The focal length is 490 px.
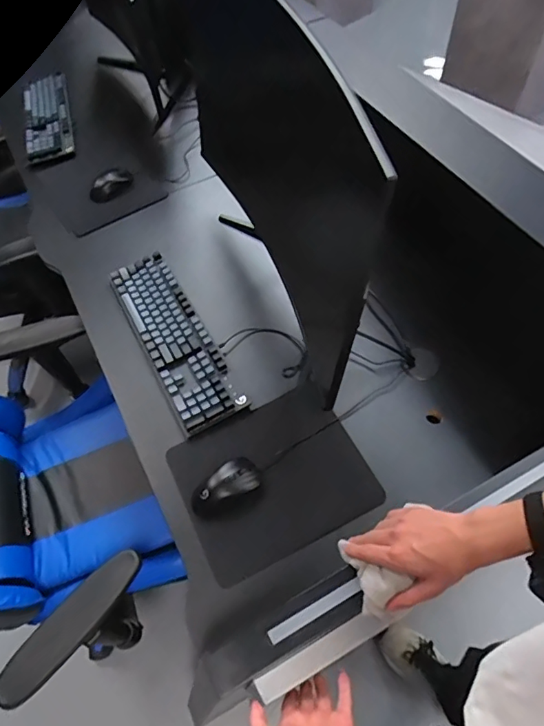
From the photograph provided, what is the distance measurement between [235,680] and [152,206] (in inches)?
38.14

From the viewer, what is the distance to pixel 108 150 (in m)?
1.246

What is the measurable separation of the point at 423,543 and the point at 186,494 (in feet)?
1.348

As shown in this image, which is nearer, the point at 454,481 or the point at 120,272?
the point at 454,481

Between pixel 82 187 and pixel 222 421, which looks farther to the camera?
pixel 82 187

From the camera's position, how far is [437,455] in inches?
34.87

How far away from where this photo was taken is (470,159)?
0.827 m

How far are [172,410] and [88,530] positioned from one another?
0.323 metres

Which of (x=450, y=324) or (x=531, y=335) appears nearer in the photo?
(x=531, y=335)

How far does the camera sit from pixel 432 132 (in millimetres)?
837

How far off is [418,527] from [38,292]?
1245 millimetres

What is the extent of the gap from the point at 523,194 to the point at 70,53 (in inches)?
54.70

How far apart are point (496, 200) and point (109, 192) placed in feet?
2.773

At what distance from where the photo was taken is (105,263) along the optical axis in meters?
1.126

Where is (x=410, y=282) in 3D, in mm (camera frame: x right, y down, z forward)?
(255, -149, 912)

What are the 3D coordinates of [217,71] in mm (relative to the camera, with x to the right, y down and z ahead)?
(-103, -550, 934)

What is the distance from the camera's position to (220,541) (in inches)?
30.60

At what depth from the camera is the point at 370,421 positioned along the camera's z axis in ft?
3.043

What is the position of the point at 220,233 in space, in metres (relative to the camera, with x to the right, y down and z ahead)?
(-0.119, -0.300, 1.143)

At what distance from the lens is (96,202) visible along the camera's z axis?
3.814 ft

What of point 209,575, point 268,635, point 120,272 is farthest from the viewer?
point 120,272

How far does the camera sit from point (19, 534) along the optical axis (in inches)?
37.10

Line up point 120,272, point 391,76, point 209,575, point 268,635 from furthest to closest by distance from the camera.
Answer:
point 120,272
point 391,76
point 209,575
point 268,635
